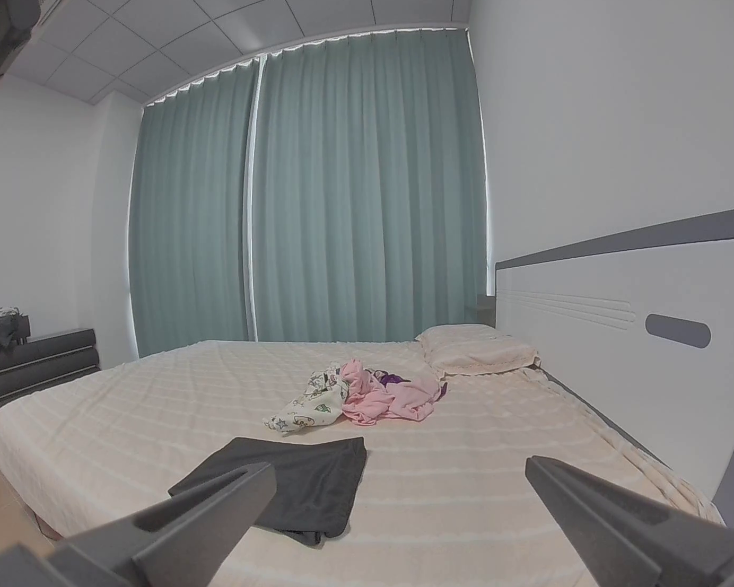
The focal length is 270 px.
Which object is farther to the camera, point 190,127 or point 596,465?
point 190,127

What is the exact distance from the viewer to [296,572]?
0.23 m

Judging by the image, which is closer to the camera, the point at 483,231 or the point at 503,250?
the point at 503,250

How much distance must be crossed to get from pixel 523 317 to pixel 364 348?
0.82 m

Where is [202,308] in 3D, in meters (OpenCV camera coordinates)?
(-1.440, 0.105, 2.233)

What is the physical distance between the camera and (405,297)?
1944 mm

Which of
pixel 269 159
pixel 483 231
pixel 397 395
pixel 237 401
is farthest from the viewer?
pixel 269 159

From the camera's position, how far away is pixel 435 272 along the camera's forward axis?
1914mm

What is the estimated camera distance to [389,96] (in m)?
1.90

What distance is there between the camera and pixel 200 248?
2.21 meters

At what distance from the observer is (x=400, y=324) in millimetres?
1959

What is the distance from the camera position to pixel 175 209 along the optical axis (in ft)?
7.36

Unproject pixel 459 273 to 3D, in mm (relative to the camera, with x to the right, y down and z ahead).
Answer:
(649, -151, 1888)

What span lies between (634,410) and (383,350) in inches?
44.14

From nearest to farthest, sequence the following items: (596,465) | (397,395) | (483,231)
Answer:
1. (596,465)
2. (397,395)
3. (483,231)

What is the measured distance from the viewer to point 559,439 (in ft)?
1.51

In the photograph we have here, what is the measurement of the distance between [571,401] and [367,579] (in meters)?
0.69

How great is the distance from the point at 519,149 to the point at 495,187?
0.47 meters

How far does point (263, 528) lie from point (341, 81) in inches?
103.65

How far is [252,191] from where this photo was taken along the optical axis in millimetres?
2103

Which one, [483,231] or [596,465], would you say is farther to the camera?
[483,231]

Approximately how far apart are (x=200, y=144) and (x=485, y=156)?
2.40 metres

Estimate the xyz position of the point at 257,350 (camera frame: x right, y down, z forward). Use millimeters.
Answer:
(-634, 317, 1509)
